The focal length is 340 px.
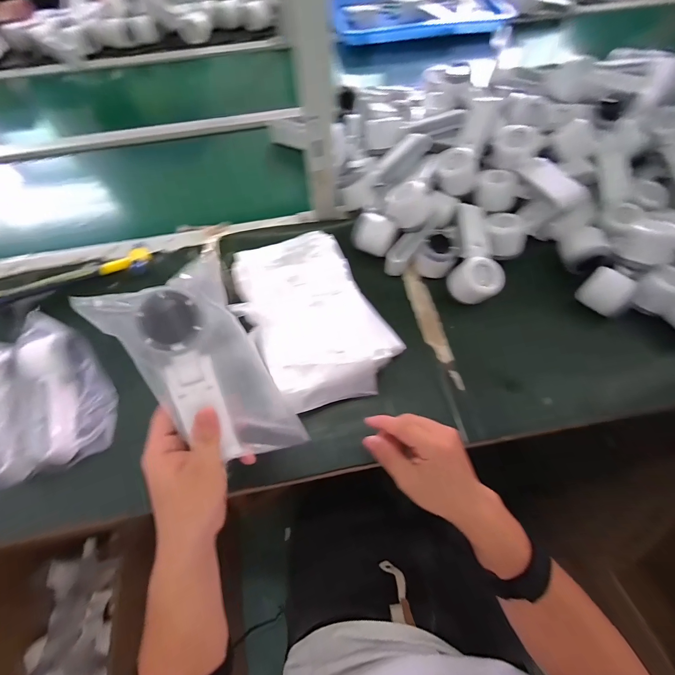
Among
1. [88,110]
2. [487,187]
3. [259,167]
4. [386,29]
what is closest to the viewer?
[487,187]

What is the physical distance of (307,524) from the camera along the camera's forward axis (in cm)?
54.3

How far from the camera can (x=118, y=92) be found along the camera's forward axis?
4.318 ft

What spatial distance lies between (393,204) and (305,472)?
16.06 inches

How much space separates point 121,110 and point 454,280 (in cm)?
159.0

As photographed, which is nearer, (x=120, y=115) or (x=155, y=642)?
(x=155, y=642)

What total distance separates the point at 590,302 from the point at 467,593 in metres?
0.45

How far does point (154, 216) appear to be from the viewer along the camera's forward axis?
209.5 cm

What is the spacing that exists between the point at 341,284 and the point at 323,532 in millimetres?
386

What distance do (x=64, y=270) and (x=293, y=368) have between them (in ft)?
1.55

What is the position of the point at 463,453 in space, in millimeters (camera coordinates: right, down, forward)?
(131, 121, 355)

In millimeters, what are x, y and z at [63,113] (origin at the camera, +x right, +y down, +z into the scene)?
(-1031, -846, 1281)

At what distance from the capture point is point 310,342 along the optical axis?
1.457 feet

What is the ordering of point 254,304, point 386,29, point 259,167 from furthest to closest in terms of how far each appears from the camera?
1. point 259,167
2. point 386,29
3. point 254,304

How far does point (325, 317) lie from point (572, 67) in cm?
65.9

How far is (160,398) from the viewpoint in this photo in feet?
0.96

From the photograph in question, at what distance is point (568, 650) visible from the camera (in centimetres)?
31.8

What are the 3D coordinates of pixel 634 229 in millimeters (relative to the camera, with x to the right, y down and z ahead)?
(422, -153, 483)

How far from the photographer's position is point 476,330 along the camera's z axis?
1.850 ft

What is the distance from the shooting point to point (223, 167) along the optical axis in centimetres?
200.4

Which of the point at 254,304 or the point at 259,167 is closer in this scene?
the point at 254,304

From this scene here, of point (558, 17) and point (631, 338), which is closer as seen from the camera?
point (631, 338)

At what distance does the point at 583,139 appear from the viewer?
0.53 meters
